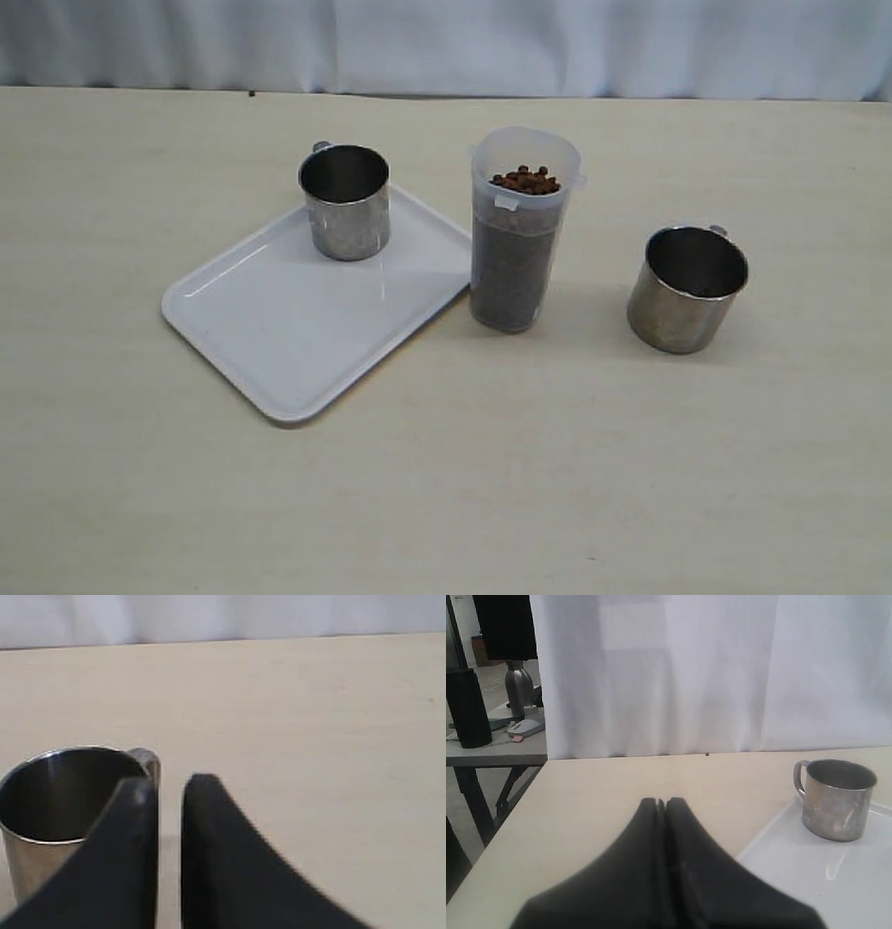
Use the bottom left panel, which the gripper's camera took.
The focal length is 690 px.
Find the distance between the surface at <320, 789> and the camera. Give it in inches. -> It's roughly 19.1 inches from the lens.
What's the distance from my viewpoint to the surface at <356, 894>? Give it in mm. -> I'd estimate 404 millimeters.
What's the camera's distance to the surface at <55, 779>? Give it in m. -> It's about 0.392 meters away.
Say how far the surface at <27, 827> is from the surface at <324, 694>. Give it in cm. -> It's about 30.5 centimeters.
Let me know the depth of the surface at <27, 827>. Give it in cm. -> Roughly 38.1 centimeters.
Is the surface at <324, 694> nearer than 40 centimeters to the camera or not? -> no
